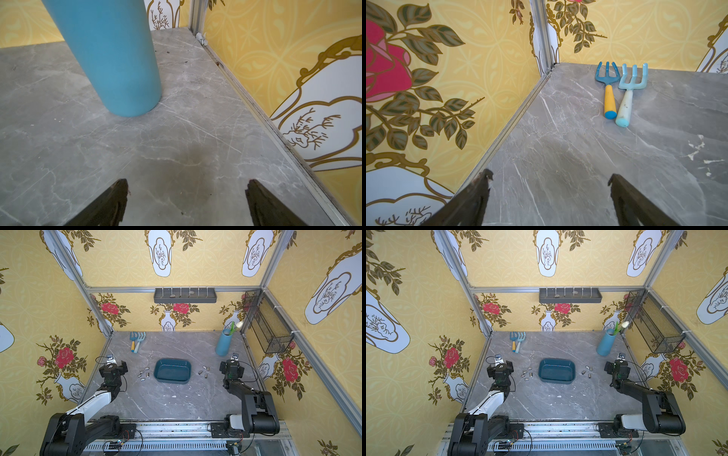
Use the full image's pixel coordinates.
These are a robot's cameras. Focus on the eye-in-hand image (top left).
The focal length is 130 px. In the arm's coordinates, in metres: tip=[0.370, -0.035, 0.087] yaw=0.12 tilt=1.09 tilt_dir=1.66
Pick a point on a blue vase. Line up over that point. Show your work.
Blue vase: at (109, 58)
Spot straight below the gripper: (179, 197)
Error right in the image ~ -0.082 m
Error up in the image ~ 0.111 m
Image right, in the arm's axes = (cos(yaw), sin(yaw)) = (cos(0.12), sin(0.12)) = (0.993, 0.120)
Image up, in the arm's axes = (-sin(yaw), cos(yaw)) = (-0.120, 0.993)
Move = error right * image right + error up * image up = -0.082 * (0.993, 0.120) + 0.111 * (-0.120, 0.993) = (-0.095, 0.100) m
Target = tip + move = (0.370, -0.035) + (-0.095, 0.100) = (0.275, 0.065) m
Distance to move = sqrt((-0.095)**2 + 0.100**2) = 0.138 m
Lined up before the move (within 0.02 m)? 0.138 >= 0.02, so no
